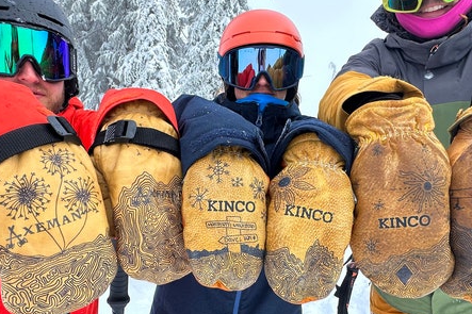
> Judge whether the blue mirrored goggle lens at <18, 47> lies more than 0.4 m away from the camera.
yes
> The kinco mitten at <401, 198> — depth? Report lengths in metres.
0.50 m
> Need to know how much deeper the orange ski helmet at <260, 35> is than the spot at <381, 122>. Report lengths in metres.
0.39 m
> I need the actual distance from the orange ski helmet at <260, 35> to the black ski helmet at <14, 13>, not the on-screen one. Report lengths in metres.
0.50 m
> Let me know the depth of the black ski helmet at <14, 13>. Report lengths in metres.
0.75 m
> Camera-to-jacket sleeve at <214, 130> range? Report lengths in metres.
0.54 m
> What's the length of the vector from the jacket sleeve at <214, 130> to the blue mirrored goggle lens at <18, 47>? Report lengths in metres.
0.45 m
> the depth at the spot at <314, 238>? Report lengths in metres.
0.51 m
